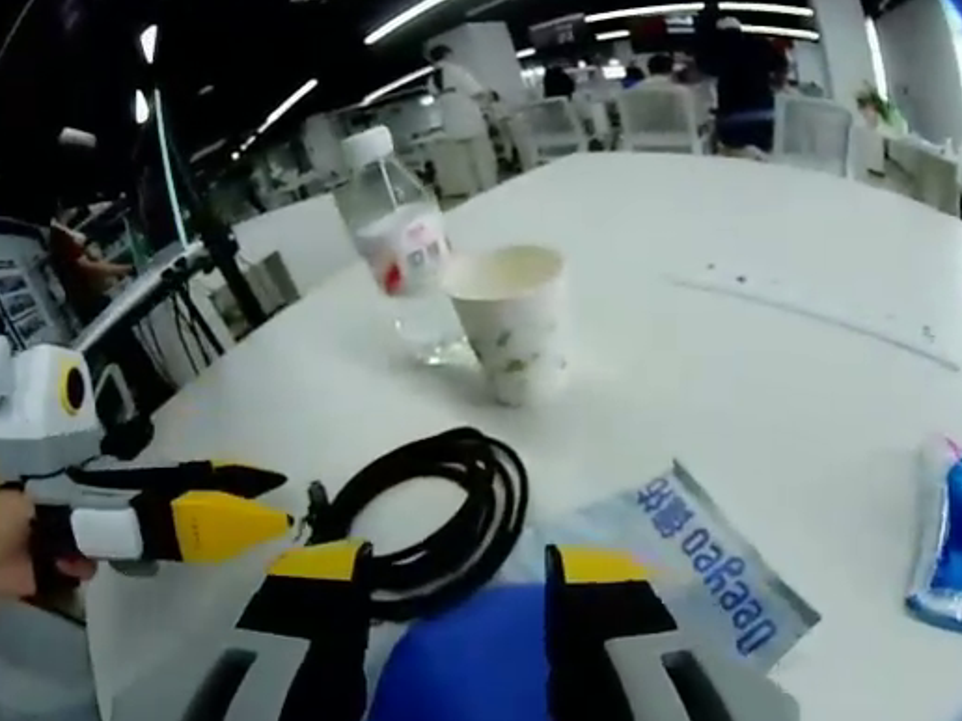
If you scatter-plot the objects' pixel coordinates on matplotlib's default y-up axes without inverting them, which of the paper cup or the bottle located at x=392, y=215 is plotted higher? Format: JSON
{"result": "the paper cup"}
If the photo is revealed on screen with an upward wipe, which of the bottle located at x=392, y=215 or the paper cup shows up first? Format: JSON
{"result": "the paper cup"}
